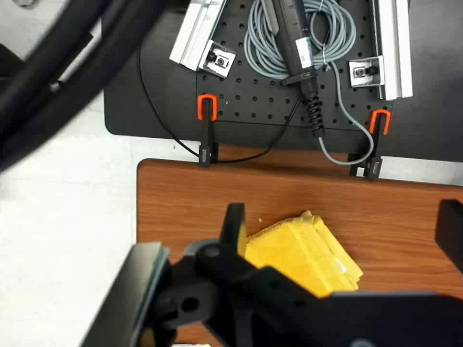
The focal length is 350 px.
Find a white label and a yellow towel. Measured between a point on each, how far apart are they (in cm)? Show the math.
White label: at (303, 42), depth: about 47.1 cm
Yellow towel: at (296, 247), depth: about 54.0 cm
Difference across the image: about 28.7 cm
Depth difference = 54.0 - 47.1 = 6.9 cm
Distance = sqrt(difference across the image^2 + depth difference^2) = sqrt(28.7^2 + 6.9^2) = 29.5 cm
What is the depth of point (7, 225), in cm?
133.2
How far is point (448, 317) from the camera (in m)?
0.09
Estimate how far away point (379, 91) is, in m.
0.53
